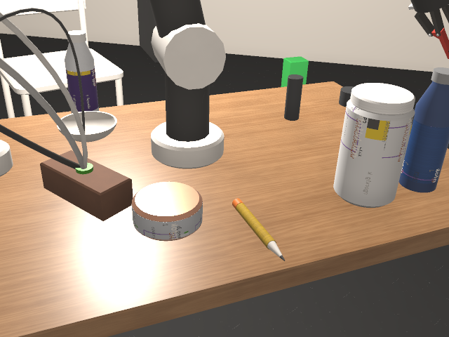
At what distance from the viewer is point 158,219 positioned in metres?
0.562

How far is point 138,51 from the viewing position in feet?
12.848

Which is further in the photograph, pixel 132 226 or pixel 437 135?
pixel 437 135

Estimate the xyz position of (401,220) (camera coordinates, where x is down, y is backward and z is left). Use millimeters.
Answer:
(66, -633, -226)

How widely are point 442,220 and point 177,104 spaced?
0.386 meters

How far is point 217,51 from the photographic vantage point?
66.3 centimetres

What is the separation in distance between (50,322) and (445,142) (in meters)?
0.527

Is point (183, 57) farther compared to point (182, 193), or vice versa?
point (183, 57)

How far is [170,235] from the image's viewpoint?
572mm

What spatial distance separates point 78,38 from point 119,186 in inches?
12.95

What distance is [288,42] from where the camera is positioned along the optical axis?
3.807m

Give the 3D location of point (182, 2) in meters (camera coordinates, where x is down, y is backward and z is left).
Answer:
(-0.211, -0.632, 0.054)

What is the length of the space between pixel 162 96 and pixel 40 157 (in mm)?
2381

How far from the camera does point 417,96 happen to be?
10.592 ft

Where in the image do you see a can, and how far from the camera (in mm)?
(167, 210), 573 mm

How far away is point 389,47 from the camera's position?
3675 mm

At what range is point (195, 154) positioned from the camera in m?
0.717

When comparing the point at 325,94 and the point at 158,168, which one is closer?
the point at 158,168
